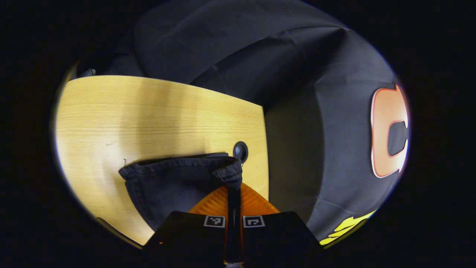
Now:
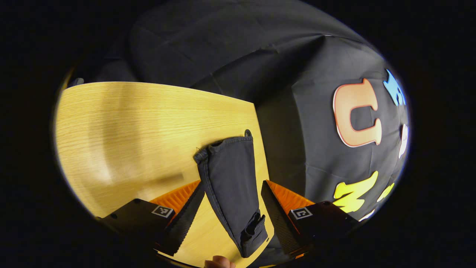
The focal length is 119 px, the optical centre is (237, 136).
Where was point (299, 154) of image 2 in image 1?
[313, 184]
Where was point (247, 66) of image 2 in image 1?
[256, 58]
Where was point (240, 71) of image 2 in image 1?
[247, 64]
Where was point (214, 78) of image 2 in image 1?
[217, 73]
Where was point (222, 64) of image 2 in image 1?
[226, 55]
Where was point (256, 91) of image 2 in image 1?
[267, 90]
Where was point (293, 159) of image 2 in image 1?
[304, 189]
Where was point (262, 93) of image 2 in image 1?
[274, 94]
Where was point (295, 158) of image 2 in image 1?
[306, 188]
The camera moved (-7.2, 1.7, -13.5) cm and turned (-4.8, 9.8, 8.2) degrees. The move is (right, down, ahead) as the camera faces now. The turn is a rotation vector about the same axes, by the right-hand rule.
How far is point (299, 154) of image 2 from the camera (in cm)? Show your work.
Same point in image 1: (313, 184)
Lens distortion: too large to triangulate
Depth: about 44.1 cm
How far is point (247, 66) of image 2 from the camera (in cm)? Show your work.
Same point in image 1: (256, 58)
Lens distortion: too large to triangulate
Depth: about 40.6 cm
